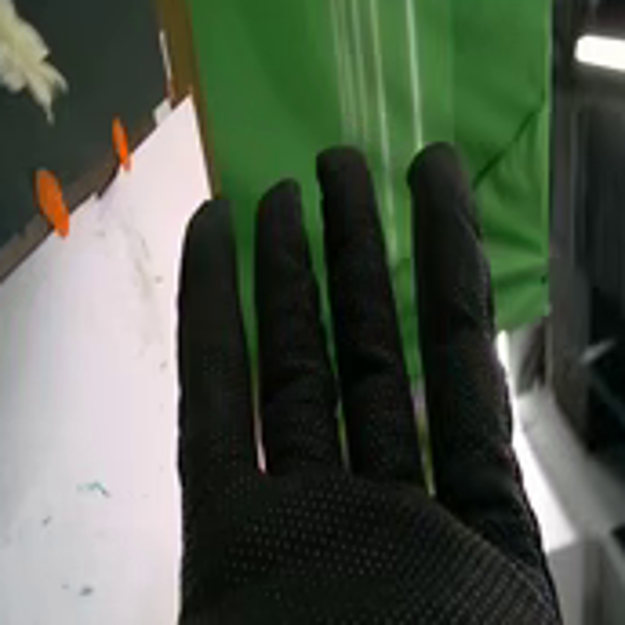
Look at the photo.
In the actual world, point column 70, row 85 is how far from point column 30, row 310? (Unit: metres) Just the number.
0.086
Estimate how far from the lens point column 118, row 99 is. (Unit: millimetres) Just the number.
282
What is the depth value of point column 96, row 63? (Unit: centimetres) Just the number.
26.1
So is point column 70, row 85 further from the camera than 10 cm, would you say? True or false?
true
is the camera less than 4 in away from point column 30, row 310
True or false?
false
